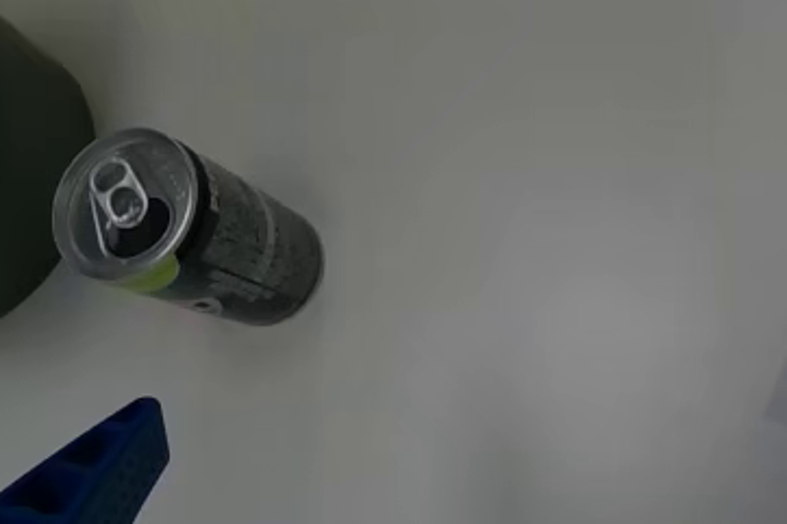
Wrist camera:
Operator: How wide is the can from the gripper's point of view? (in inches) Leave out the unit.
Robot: 2.0
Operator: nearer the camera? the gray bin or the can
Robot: can
